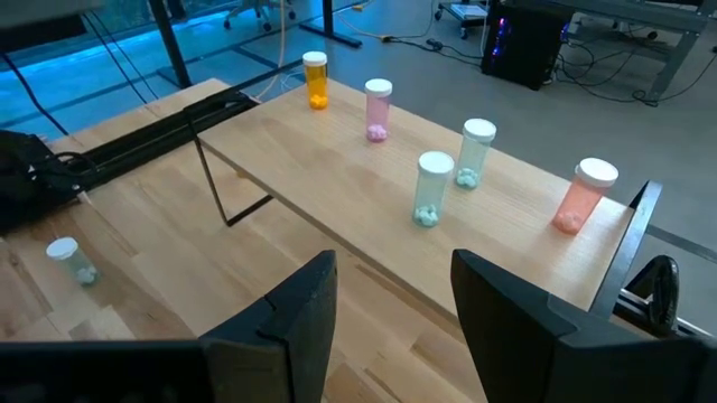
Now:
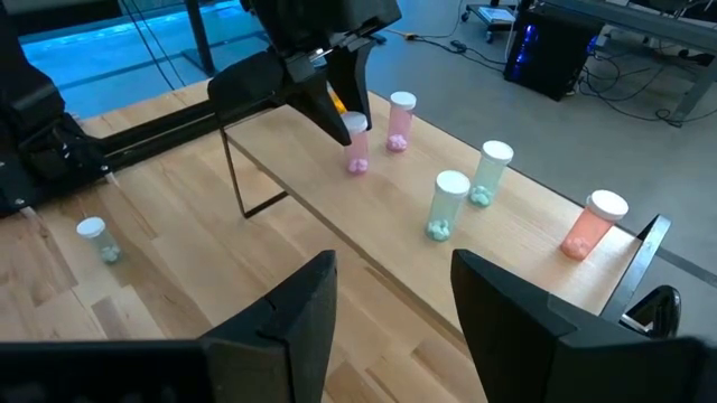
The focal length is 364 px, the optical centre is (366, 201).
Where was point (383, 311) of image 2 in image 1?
[378, 308]
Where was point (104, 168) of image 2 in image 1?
[76, 187]
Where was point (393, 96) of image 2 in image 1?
[368, 84]
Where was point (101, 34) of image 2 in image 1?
[71, 59]
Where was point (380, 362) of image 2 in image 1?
[378, 361]
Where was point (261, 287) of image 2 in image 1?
[247, 294]
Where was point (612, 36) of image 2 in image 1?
[583, 23]
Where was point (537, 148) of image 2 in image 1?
[520, 138]
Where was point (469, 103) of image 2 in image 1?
[450, 99]
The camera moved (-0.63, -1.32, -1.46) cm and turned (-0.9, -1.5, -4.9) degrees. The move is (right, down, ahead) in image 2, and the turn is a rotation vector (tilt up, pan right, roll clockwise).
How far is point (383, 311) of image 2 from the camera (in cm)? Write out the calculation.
Match in image 1: (378, 308)
Lens distortion: small
Corrected for the turn = (378, 308) rotated by (0.9, 1.5, 4.9) degrees = (379, 303)
Parallax in y = 303 - 311 = -8 px, too small to triangulate
Depth by eye: about 43.4 cm
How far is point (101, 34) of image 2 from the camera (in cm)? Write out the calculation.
Match in image 1: (71, 59)
Lens distortion: small
Corrected for the turn = (71, 59) rotated by (0.9, 1.5, 4.9) degrees = (98, 31)
Parallax in x = 98 - 101 = -3 px, too small to triangulate
Depth by eye: about 301.8 cm
